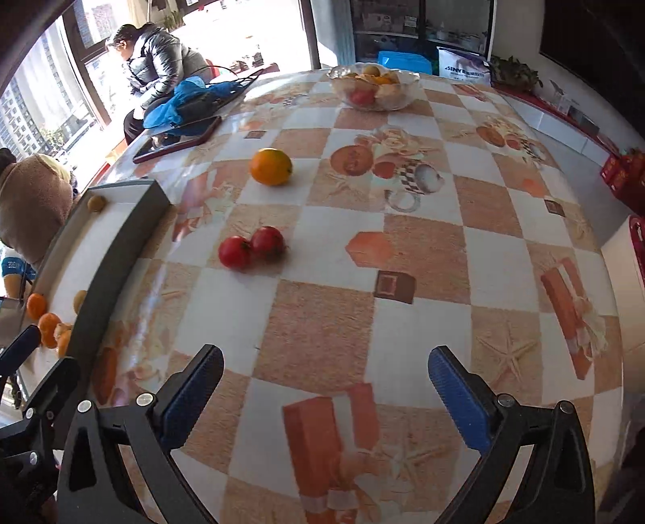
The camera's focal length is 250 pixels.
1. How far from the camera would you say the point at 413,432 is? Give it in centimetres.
10.9 centimetres
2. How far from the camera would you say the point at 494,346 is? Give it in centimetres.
12.4 centimetres
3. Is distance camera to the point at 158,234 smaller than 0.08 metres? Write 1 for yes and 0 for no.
0
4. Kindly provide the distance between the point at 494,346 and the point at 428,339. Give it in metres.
0.046 metres
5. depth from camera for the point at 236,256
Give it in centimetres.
15.5 centimetres
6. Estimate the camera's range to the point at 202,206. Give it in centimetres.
20.5 centimetres
